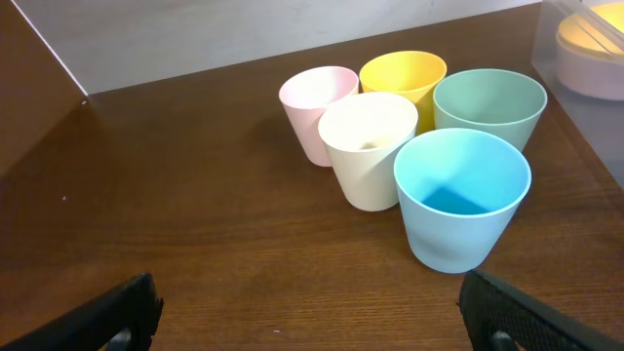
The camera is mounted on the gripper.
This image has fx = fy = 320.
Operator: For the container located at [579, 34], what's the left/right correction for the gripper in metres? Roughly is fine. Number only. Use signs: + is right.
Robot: +0.24
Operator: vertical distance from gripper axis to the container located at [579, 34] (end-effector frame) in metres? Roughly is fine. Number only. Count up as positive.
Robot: +0.06
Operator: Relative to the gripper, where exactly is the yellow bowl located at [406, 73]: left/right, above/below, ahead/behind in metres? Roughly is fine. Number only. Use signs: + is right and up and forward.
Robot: [+0.09, +0.02, +0.26]
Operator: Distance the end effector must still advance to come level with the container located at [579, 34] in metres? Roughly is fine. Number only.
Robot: 0.25
